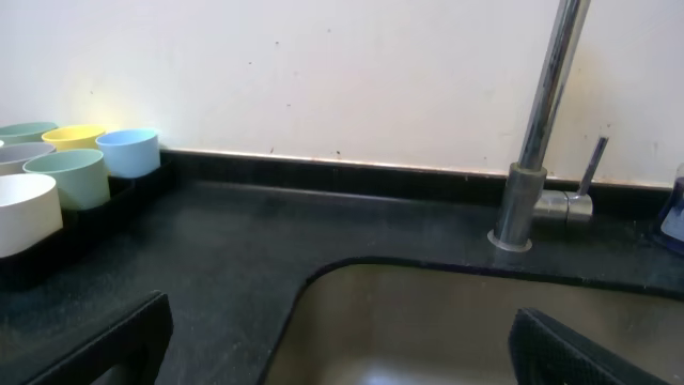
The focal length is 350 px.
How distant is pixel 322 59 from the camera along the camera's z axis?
0.45 meters

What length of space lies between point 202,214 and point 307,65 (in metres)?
0.24

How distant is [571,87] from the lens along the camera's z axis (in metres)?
0.43

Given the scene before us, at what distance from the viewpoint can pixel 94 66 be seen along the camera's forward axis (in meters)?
0.52

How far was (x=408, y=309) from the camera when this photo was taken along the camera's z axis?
0.40 metres

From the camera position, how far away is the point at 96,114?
0.54 metres

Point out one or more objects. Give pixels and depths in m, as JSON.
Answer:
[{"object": "chrome faucet", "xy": [540, 127], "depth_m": 0.348}]

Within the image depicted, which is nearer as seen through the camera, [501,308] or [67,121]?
[501,308]

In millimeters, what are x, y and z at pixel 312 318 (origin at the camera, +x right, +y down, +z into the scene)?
(-27, 121, 347)

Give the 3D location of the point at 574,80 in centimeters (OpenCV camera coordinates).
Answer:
(28.6, -14.0, 42.3)

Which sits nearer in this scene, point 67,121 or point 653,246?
point 653,246

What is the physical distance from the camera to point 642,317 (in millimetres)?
355

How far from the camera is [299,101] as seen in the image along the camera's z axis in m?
0.48

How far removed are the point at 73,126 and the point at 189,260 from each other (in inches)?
13.06

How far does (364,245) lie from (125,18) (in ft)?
1.46

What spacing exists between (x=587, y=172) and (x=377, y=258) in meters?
0.24

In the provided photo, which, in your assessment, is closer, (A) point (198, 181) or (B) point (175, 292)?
(B) point (175, 292)

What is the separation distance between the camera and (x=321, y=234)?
420 mm
